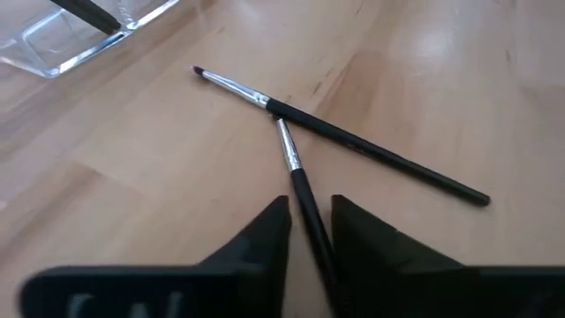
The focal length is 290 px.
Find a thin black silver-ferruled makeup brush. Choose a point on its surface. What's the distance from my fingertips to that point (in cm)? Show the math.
Where the fingertips would meet: pixel (311, 211), depth ≈ 11.0 cm
Thin black silver-ferruled makeup brush: pixel (281, 109), depth ≈ 12.7 cm
Ahead = object depth − fingertip depth = 12.7 − 11.0 = 1.7 cm
Right of the fingertips ≈ -1.2 cm
Down from the fingertips ≈ -4.2 cm
Total distance = √(ahead² + right² + down²) = √(1.7² + (-1.2)² + (-4.2)²) = 4.7 cm
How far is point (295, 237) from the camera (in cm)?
9.8
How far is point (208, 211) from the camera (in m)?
0.10
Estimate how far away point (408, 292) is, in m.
0.05
